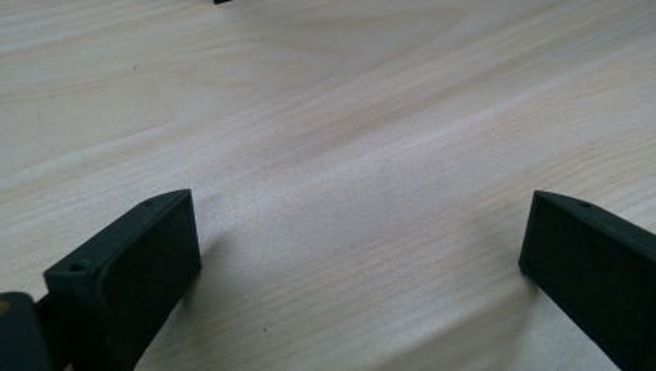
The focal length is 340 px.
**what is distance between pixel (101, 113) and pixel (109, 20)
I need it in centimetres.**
7

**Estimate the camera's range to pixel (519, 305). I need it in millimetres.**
125

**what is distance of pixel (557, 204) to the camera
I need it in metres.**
0.08

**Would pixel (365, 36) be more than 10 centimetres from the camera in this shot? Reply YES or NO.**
YES

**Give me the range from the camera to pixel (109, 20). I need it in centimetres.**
19

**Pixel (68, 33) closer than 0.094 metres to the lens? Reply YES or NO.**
NO

